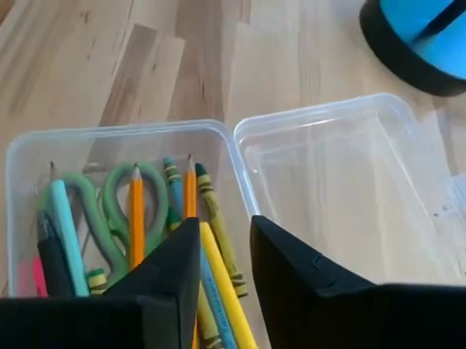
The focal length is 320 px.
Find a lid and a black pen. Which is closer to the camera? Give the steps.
Lid: at (352, 184), depth: about 25.1 cm
Black pen: at (58, 282), depth: about 14.5 cm
Depths: 14.5 < 25.1
Closer to the camera: black pen
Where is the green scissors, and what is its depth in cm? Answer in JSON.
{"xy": [108, 223], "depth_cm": 17.3}
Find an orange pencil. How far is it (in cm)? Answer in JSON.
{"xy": [136, 190], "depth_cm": 18.4}
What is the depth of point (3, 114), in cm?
19.6
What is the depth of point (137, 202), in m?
0.180
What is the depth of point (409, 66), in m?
0.319
